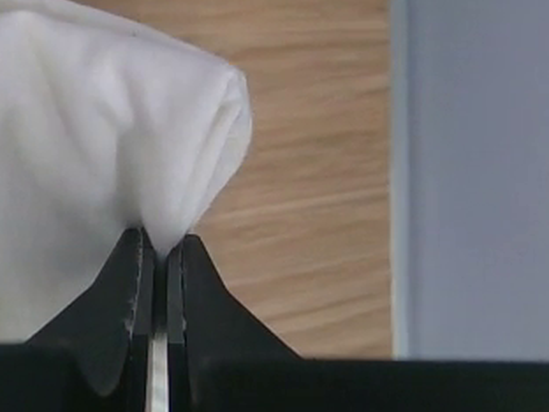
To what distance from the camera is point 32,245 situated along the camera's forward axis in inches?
5.69

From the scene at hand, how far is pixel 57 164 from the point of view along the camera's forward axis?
0.460 ft

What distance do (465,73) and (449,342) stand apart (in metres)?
0.091

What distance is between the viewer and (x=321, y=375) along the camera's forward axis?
0.035m

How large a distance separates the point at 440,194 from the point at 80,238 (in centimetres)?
13.7

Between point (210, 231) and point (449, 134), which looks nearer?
point (210, 231)

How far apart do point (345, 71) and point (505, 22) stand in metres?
0.051

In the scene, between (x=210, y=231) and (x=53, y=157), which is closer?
(x=53, y=157)

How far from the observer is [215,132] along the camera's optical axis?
135mm

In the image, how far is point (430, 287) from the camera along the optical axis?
0.821ft

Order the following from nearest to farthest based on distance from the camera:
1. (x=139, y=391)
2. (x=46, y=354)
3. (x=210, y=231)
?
1. (x=46, y=354)
2. (x=139, y=391)
3. (x=210, y=231)

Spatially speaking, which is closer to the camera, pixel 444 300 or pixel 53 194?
pixel 53 194

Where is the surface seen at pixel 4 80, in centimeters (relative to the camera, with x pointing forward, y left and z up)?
(13.6, 5.6, 2.6)

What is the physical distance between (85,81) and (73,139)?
1.3cm

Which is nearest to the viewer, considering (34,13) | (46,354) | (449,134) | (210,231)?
(46,354)

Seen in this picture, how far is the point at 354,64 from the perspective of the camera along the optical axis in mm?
209

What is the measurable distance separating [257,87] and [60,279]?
0.079m

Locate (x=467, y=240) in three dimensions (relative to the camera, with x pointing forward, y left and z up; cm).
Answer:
(23.7, -6.2, -1.1)

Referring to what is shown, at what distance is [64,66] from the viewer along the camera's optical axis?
0.440ft

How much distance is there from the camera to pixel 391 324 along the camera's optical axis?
9.17 inches

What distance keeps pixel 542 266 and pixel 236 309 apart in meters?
0.144

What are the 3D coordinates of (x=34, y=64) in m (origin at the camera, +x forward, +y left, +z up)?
(0.136, 0.049, 0.029)

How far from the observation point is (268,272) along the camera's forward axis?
0.204m
